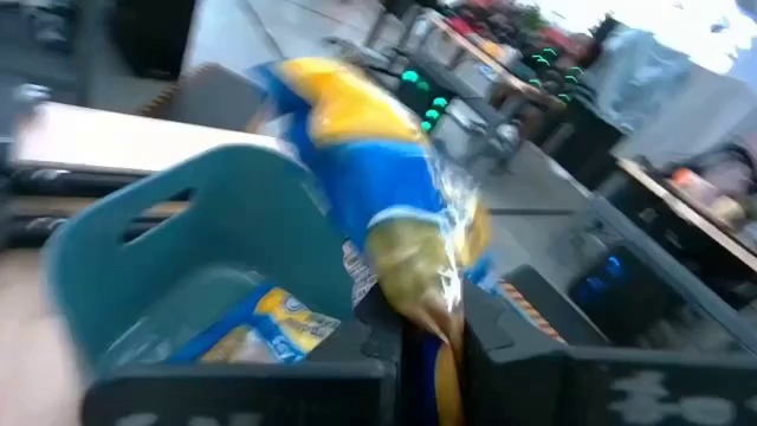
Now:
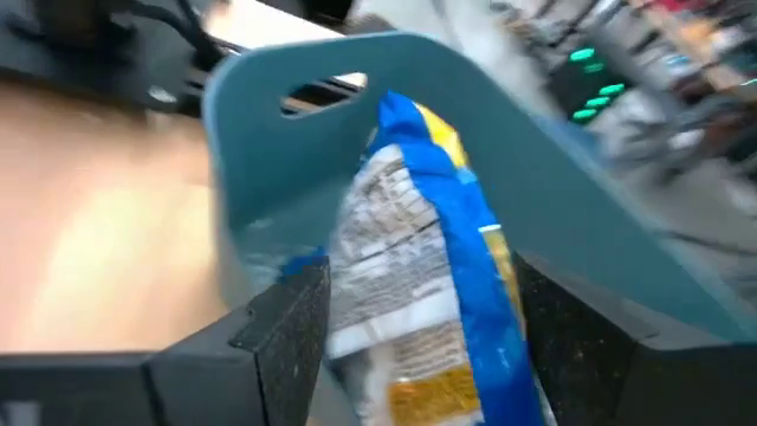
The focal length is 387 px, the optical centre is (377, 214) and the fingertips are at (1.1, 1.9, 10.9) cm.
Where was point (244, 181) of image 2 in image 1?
[98, 308]
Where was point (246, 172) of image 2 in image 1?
[99, 300]
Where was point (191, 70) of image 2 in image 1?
[10, 201]
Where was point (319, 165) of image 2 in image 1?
[173, 265]
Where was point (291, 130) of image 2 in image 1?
[137, 251]
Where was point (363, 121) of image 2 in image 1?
[206, 219]
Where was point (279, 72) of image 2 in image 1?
[113, 217]
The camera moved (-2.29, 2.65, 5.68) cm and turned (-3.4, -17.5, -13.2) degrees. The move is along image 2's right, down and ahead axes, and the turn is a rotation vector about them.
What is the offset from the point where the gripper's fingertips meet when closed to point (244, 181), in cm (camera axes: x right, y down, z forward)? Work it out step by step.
Match in image 1: (98, 308)
Lens distortion: small
Corrected for the turn = (98, 308) rotated by (3.4, 17.5, 13.2) degrees = (241, 229)
Shift in y = 229 − 181 = 48 px
Pixels from centre = 229 − 214 = 15 px
Depth = (focal length × move down − pixels from centre × move ahead) ÷ shift = (387 × 2.65 − 15 × 5.68) ÷ 48 = (1025.55 − 85.2) ÷ 48 = 940.35 ÷ 48 = 19.6 cm
Right of the camera = (x − centre x) × depth ÷ focal length = (244 − 377) × 19.6 ÷ 387 = -6.7 cm
Down from the camera = (y − centre y) × depth ÷ focal length = (181 − 214) × 19.6 ÷ 387 = -1.7 cm
From the fingertips = (right, down, depth) − fingertips = (-6.7, -1.7, 19.6) − (1.1, 1.9, 10.9) = (-7.8, -3.6, 8.7) cm
Would closing now pinch that exact spot? no
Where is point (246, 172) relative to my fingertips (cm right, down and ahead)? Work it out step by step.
Match in image 1: (99, 300)
Lens distortion: small
Corrected for the turn = (99, 300) rotated by (3.4, 17.5, 13.2) degrees = (243, 222)
Shift in y = 222 − 172 = 50 px
Pixels from centre = 222 − 214 = 8 px
Depth = (focal length × move down − pixels from centre × move ahead) ÷ shift = (387 × 2.65 − 8 × 5.68) ÷ 50 = (1025.55 − 45.44) ÷ 50 = 980.11 ÷ 50 = 19.6 cm
Right of the camera = (x − centre x) × depth ÷ focal length = (246 − 377) × 19.6 ÷ 387 = -6.6 cm
Down from the camera = (y − centre y) × depth ÷ focal length = (172 − 214) × 19.6 ÷ 387 = -2.1 cm
From the fingertips = (right, down, depth) − fingertips = (-6.6, -2.1, 19.6) − (1.1, 1.9, 10.9) = (-7.7, -4.0, 8.7) cm
Would closing now pinch that exact spot? no
